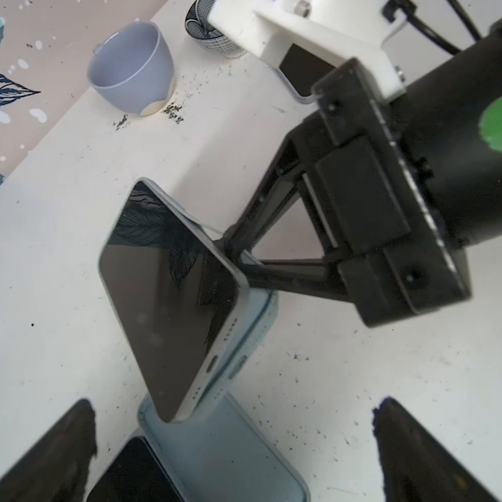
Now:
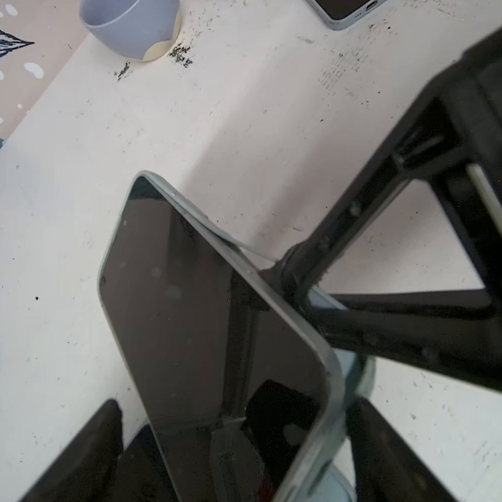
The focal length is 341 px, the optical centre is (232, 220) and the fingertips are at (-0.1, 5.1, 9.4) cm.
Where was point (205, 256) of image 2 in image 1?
[189, 269]
